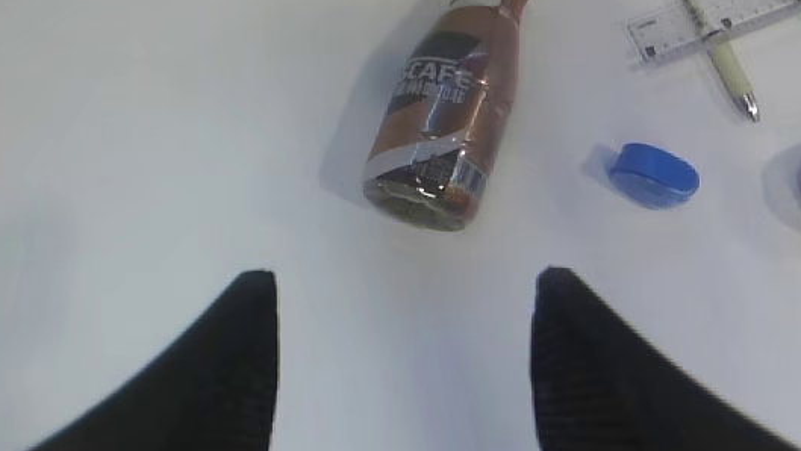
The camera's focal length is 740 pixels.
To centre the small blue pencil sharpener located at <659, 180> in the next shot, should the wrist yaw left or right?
right
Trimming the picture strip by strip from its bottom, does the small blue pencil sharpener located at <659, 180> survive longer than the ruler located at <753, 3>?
no
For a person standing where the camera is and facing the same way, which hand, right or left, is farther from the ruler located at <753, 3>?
left
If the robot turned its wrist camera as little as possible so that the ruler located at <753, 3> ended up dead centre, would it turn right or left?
right
